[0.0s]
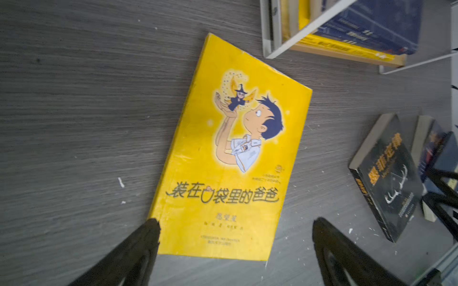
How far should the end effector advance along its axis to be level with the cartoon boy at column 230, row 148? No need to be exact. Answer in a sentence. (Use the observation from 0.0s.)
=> The approach-axis offset between the TCP and the cartoon boy at column 230, row 148 is 4 inches.
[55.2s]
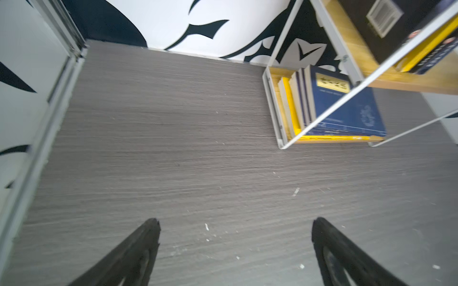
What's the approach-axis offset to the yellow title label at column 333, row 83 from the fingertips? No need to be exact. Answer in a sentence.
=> For the fingertips to be even with the yellow title label at column 333, row 83, the arm must advance 12 inches.
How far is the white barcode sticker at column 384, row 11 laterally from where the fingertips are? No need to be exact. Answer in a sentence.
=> The side-to-side move that centers the gripper on the white barcode sticker at column 384, row 11 is 7 inches to the right.
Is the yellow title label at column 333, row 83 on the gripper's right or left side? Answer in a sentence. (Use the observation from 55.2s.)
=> The yellow title label at column 333, row 83 lies to the gripper's right.
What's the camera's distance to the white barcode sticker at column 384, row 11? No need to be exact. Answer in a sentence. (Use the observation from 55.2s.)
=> The white barcode sticker at column 384, row 11 appears at a camera distance of 7 inches.
